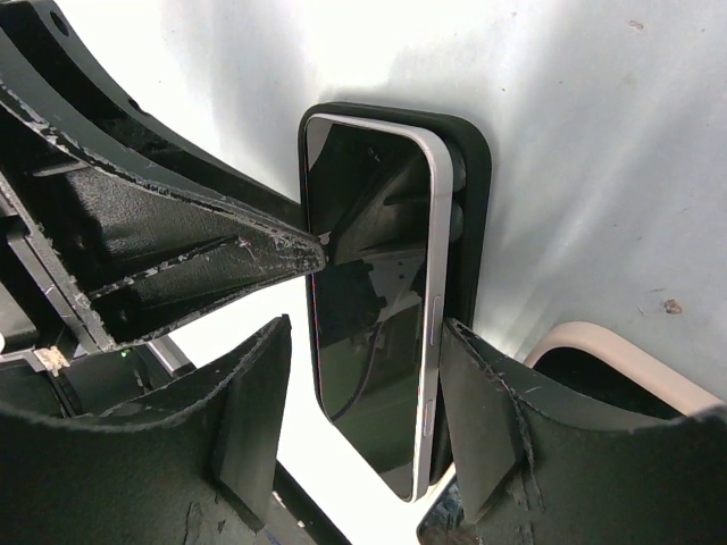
Which is at a greater distance from the camera, pixel 232,228 or pixel 93,174?

Pixel 232,228.

From where this photo was taken, how far away is pixel 382,395?

17.8 cm.

Is pixel 222,429 located more distant from the camera compared to pixel 40,192?

No.

Estimate the camera's range to pixel 692,261.

10.6 cm.

